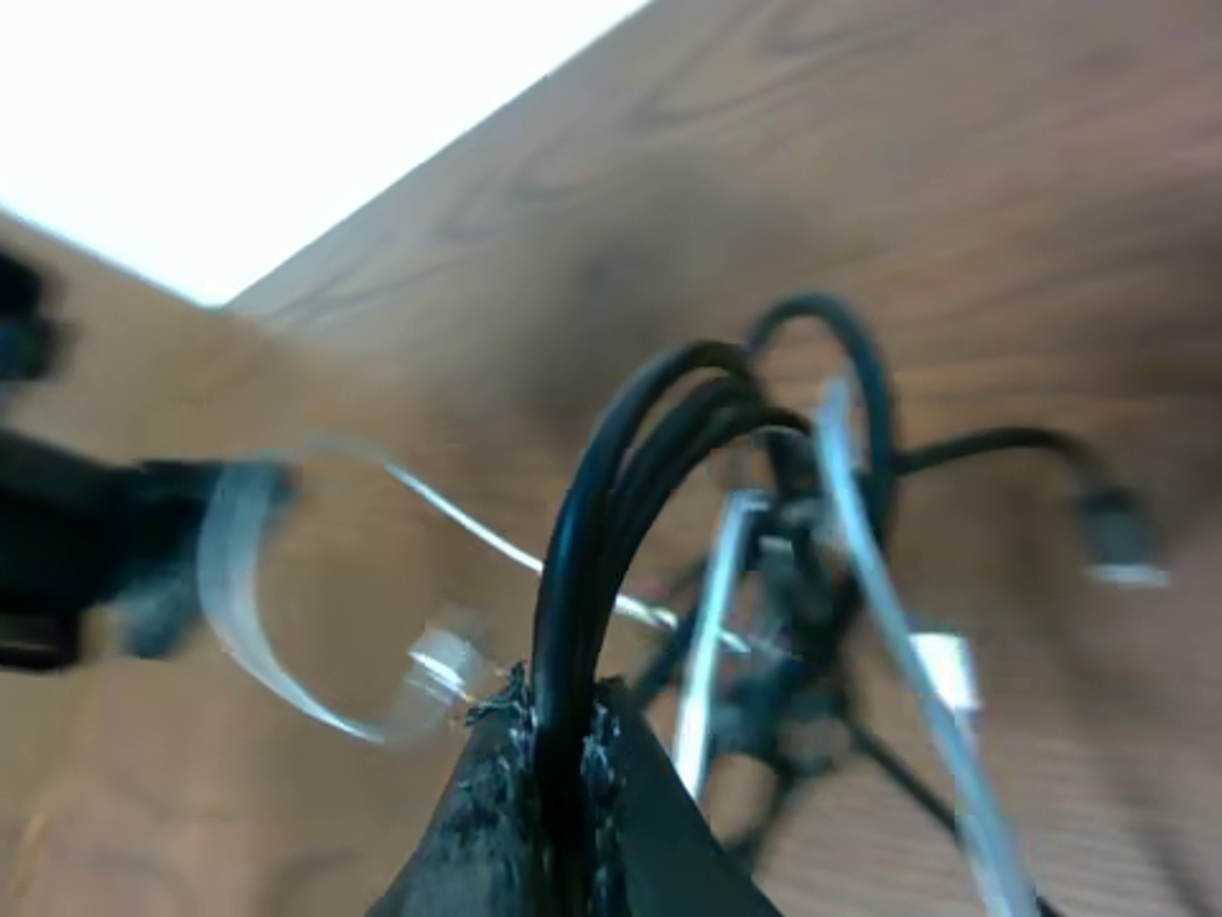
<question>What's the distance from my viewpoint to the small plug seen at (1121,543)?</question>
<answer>23.3 cm.</answer>
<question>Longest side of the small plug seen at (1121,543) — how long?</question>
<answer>2.9 cm.</answer>
